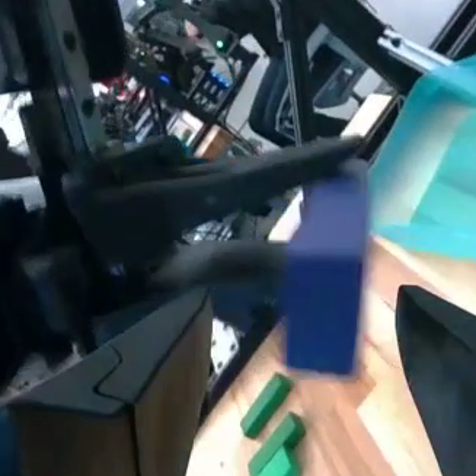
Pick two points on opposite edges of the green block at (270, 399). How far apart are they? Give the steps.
Actual size ≈ 7.6 cm
Edge pixels: (245, 432), (286, 378)
Size in the image = √((286 - 245)² + (432 - 378)²) = 68 px
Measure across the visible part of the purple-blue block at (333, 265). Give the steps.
Actual size ≈ 1.4 cm
Edge pixels: (288, 261), (363, 269)
Size in the image = √((363 - 288)² + (269 - 261)²) = 75 px
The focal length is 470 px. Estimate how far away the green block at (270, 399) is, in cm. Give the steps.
Distance from the camera = focal length · actual size / size in the image = 470 · 7.6 / 68 = 52.5 cm
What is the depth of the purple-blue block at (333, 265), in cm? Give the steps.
Distance from the camera = focal length · actual size / size in the image = 470 · 1.4 / 75 = 8.8 cm
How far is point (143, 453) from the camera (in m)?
0.060
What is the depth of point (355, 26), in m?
0.525
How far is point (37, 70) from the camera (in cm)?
13.4
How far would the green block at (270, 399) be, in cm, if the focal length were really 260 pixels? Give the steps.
Distance from the camera = focal length · actual size / size in the image = 260 · 7.6 / 68 = 29.1 cm
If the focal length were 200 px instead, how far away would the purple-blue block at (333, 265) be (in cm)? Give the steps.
Distance from the camera = focal length · actual size / size in the image = 200 · 1.4 / 75 = 3.7 cm
